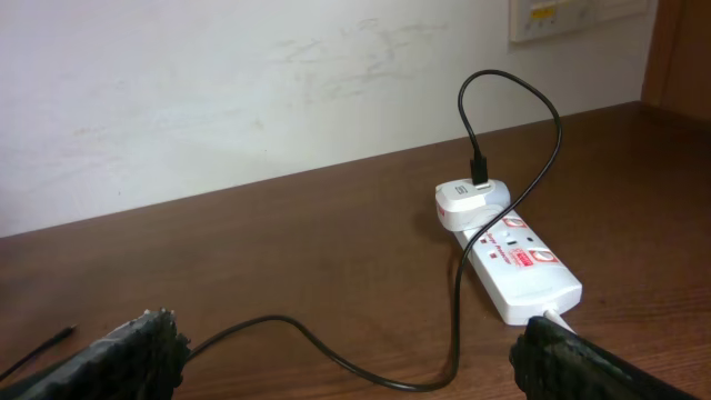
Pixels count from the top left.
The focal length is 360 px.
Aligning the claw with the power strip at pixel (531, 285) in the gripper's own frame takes 5.6 inches right and 4.3 inches down.
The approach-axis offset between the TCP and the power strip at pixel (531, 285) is 6.3 inches.
